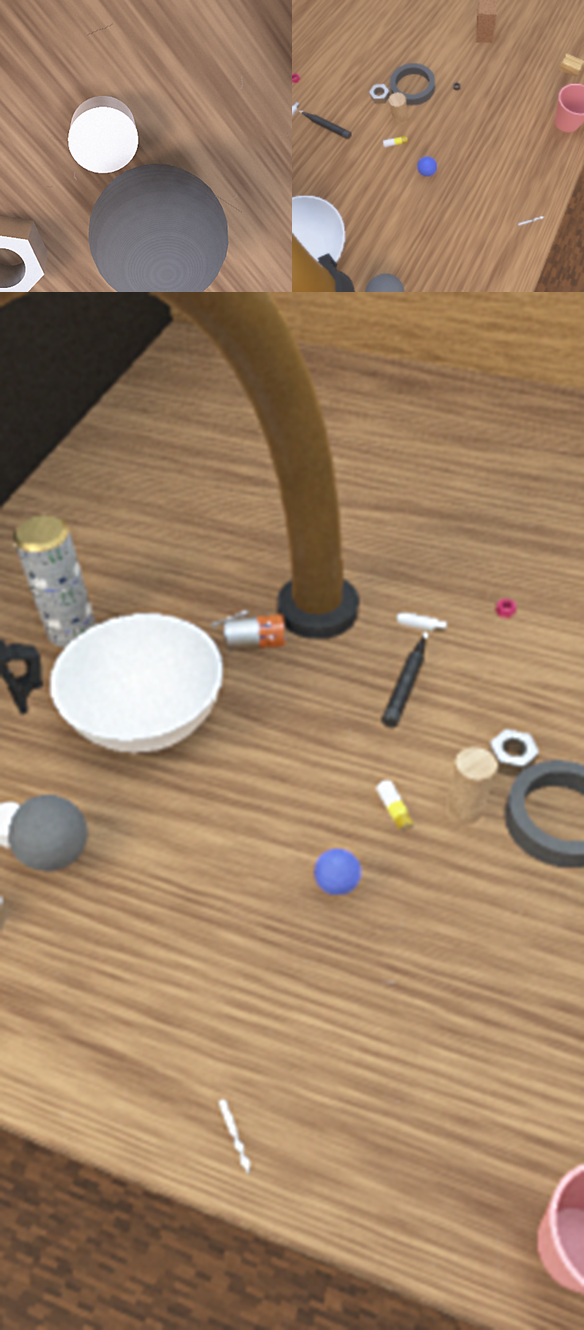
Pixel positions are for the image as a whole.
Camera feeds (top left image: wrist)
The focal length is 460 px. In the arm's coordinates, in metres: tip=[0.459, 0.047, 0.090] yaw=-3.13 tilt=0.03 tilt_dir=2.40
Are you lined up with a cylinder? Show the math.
Cylinder: pixel (103, 135)
Where the gripper would land: (124, 129)
Offset right in the picture ≈ -0.011 m
Offset up in the picture ≈ -0.002 m
Picture right, in the arm's axes = (cos(yaw), sin(yaw)) = (cos(-3.13), sin(-3.13)) = (-1.000, -0.012)
Picture up, in the arm's axes = (-sin(yaw), cos(yaw)) = (0.012, -1.000)
Move = offset right × picture right + offset up × picture up = -0.011 × (-1.000, -0.012) + (-0.002) × (0.012, -1.000) = (0.011, 0.002) m
Goal = tip + move = (0.459, 0.047) + (0.011, 0.002) = (0.470, 0.049) m
Distance to move = √(0.011² + 0.002²) = 0.011 m
Lined up (within 0.02 m)? 0.011 < 0.02, so yes
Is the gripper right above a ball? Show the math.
Ball: pixel (158, 232)
Where the gripper would land: (124, 129)
Offset right in the picture ≈ 0.012 m
Offset up in the picture ≈ -0.031 m
Picture right, in the arm's axes = (cos(yaw), sin(yaw)) = (cos(-3.13), sin(-3.13)) = (-1.000, -0.012)
Picture up, in the arm's axes = (-sin(yaw), cos(yaw)) = (0.012, -1.000)
Move = offset right × picture right + offset up × picture up = 0.012 × (-1.000, -0.012) + (-0.031) × (0.012, -1.000) = (-0.012, 0.031) m
Goal = tip + move = (0.459, 0.047) + (-0.012, 0.031) = (0.447, 0.078) m
Distance to move = √((-0.012)² + 0.031²) = 0.033 m
Lined up (within 0.02 m)? 0.033 ≥ 0.02, so no
